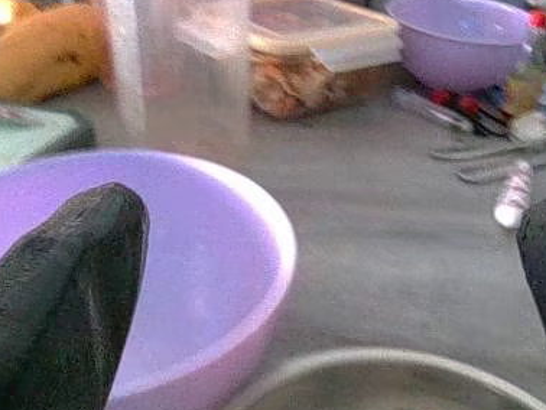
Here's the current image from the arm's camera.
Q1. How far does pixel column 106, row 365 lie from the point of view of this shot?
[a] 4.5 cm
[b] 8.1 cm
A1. b

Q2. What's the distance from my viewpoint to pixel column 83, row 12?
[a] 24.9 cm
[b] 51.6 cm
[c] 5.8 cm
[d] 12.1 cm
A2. b

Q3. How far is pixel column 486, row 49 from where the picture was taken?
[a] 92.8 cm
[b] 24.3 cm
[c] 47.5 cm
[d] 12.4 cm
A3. c

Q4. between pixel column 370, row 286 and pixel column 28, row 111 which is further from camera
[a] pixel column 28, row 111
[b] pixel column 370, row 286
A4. a

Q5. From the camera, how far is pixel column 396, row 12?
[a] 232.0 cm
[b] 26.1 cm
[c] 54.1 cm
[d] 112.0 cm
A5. c

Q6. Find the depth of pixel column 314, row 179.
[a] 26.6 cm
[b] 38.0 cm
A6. b

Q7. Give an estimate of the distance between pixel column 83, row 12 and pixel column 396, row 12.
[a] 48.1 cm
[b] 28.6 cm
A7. b

